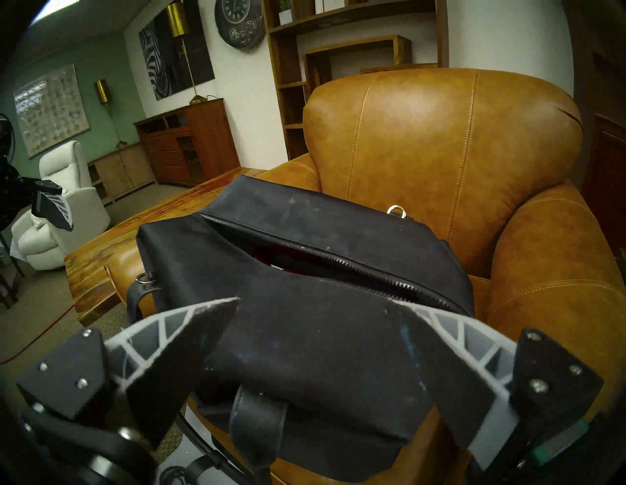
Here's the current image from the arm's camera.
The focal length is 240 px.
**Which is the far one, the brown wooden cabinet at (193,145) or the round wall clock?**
The brown wooden cabinet.

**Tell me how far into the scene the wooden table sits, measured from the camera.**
0.675 meters.

